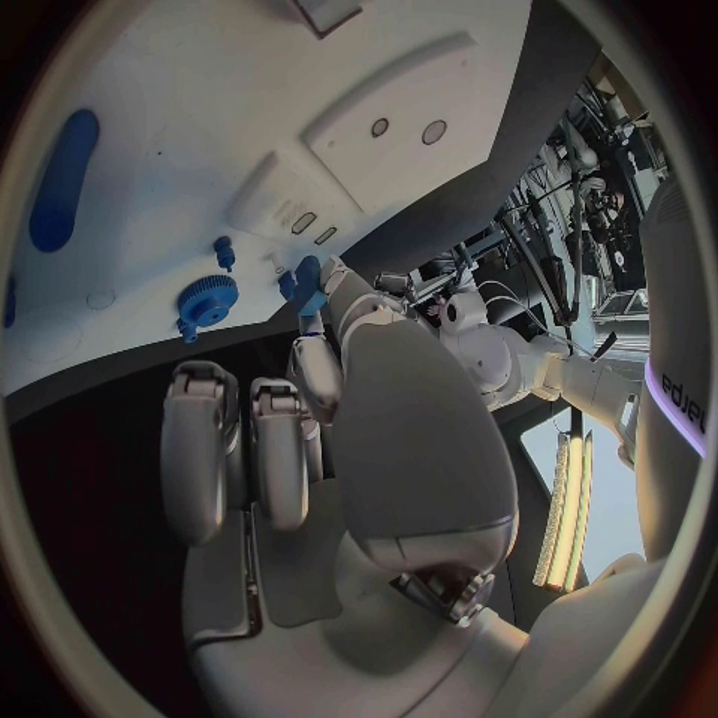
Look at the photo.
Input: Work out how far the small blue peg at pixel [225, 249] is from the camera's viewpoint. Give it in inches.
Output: approx. 4.7 in
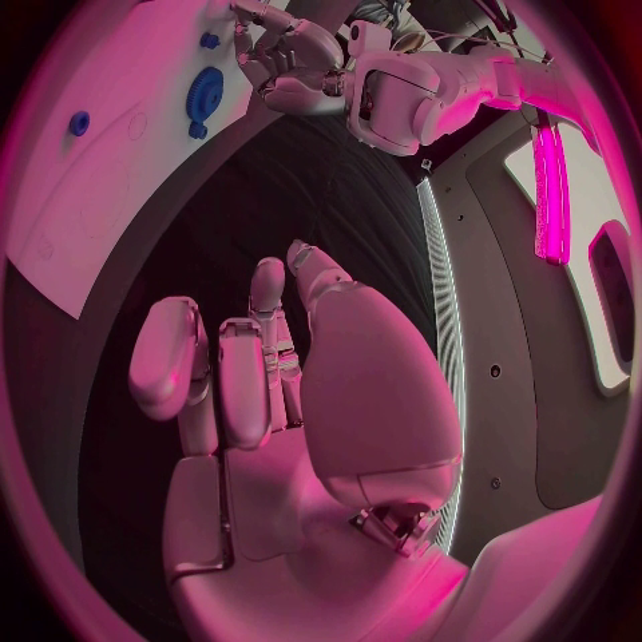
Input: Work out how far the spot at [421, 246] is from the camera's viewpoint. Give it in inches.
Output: approx. 63.0 in
